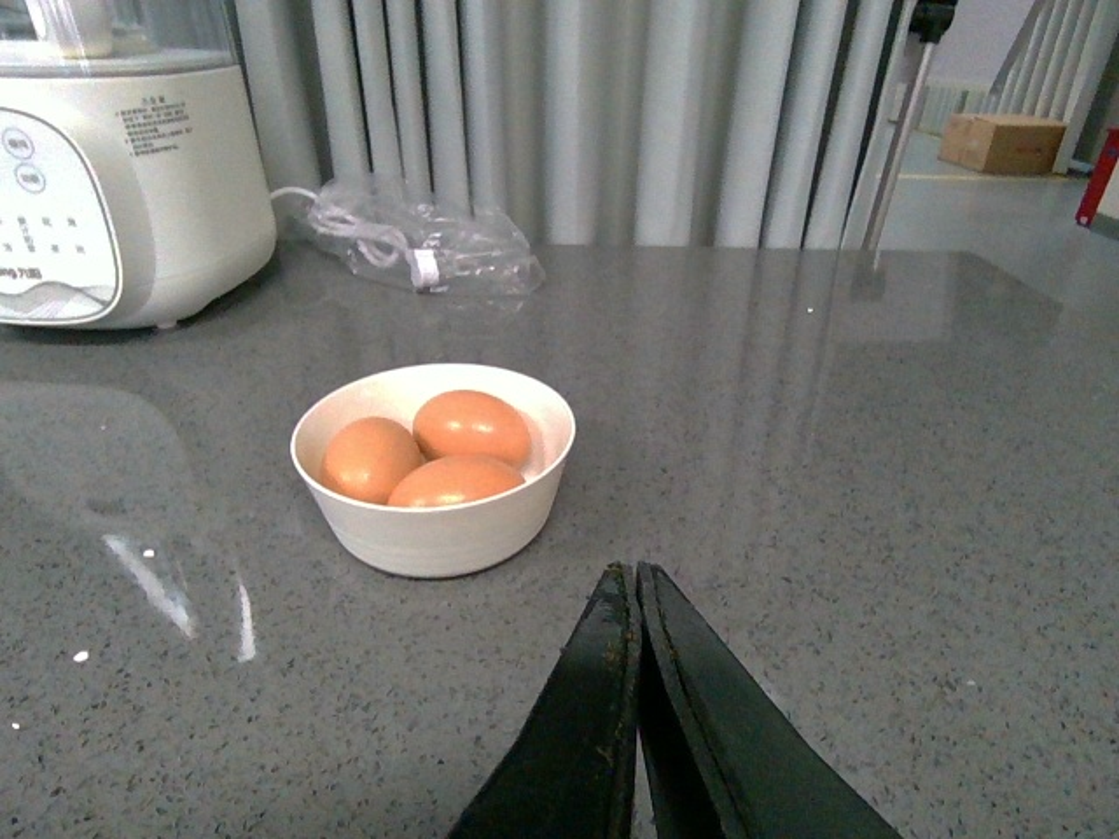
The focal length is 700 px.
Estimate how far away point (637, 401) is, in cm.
42.4
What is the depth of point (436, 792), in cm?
20.7
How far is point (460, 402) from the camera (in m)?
0.327
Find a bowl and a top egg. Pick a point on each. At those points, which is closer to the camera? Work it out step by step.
Bowl: at (451, 540), depth ≈ 26.3 cm
Top egg: at (457, 420), depth ≈ 32.1 cm
Compare the depths: 26.3 < 32.1
Closer to the camera: bowl
